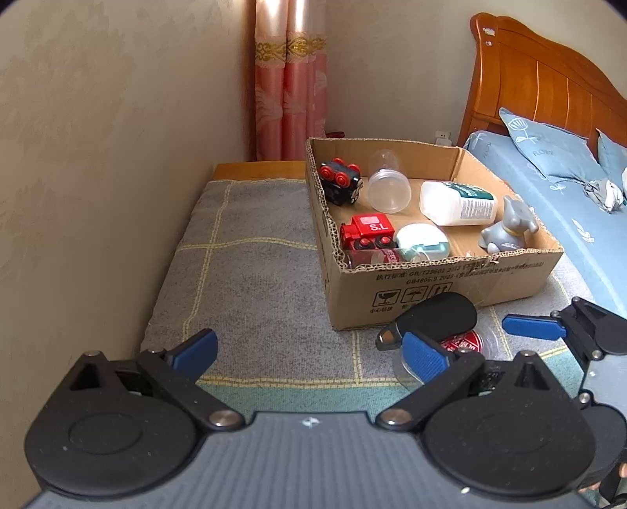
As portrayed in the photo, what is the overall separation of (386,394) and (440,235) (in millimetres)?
171

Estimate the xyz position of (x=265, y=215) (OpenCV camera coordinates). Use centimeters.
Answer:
(-5.4, -5.7, 35.2)

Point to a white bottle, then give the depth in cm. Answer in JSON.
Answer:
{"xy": [457, 202], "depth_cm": 29.4}

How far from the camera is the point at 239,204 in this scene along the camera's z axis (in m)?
0.371

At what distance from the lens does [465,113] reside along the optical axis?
1128mm

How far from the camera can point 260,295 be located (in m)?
0.270

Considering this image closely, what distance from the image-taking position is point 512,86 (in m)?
0.932

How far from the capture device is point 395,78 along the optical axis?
3.720 feet

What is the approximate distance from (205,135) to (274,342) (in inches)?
13.39

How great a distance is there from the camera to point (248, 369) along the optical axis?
0.722ft

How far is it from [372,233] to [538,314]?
0.740 ft

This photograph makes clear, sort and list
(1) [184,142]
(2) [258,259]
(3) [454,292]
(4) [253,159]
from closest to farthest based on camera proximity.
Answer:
(3) [454,292], (2) [258,259], (1) [184,142], (4) [253,159]

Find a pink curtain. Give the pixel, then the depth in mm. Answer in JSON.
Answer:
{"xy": [290, 90], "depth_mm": 614}

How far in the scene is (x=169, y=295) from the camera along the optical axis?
270 millimetres

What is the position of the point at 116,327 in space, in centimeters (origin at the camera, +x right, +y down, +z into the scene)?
(-16.1, 5.4, 20.2)

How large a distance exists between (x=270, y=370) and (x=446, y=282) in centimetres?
15.7

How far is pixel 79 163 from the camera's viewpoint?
0.147 m

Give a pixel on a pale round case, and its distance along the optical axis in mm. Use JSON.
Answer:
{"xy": [421, 241], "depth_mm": 280}

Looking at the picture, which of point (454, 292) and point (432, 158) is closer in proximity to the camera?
point (454, 292)

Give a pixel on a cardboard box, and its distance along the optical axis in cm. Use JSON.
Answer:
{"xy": [451, 282], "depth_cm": 21.9}

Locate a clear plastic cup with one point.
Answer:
(388,184)

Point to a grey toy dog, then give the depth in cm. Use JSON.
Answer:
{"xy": [508, 229], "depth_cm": 25.7}

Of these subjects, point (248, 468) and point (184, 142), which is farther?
point (184, 142)
